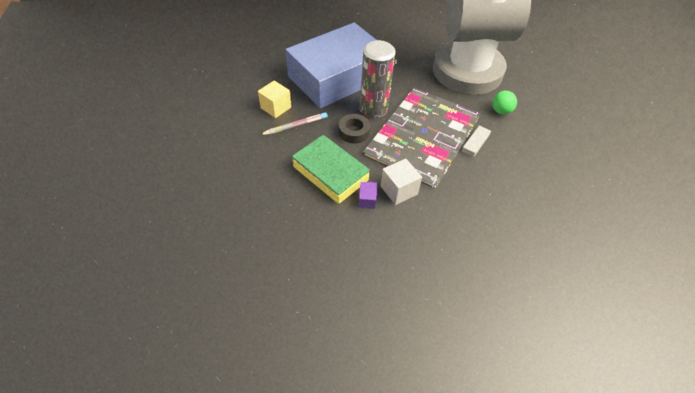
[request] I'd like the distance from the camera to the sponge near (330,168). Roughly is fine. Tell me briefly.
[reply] The depth is 71 centimetres.
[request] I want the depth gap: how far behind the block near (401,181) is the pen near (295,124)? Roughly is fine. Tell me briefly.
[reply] I'd say 12 centimetres.
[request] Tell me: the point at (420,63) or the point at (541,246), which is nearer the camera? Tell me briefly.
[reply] Closer: the point at (541,246)
